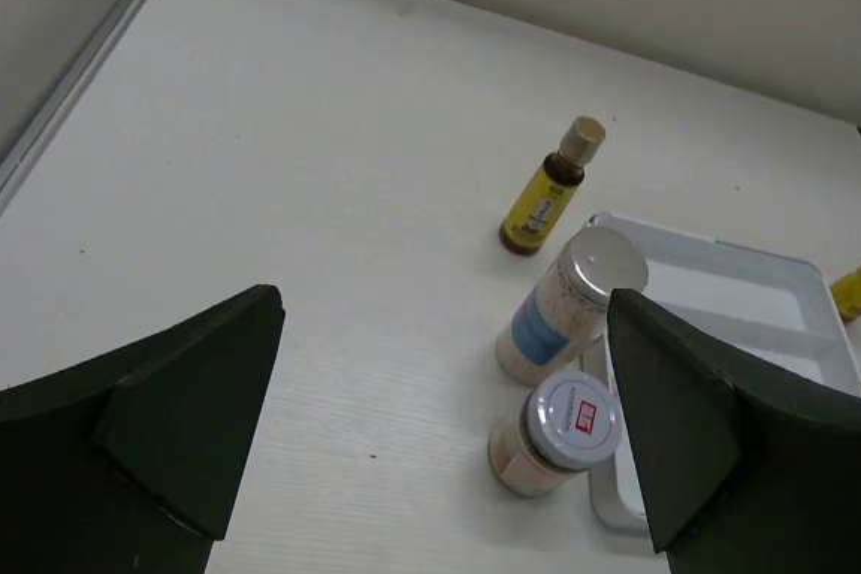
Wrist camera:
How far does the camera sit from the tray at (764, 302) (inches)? 24.1 inches
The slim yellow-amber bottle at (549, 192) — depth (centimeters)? 49.3 centimeters
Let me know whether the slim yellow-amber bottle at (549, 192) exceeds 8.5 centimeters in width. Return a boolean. false
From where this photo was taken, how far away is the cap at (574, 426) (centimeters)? 37.0 centimeters
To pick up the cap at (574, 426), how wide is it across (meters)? 0.060 meters
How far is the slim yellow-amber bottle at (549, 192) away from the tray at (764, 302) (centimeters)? 29.2 centimeters
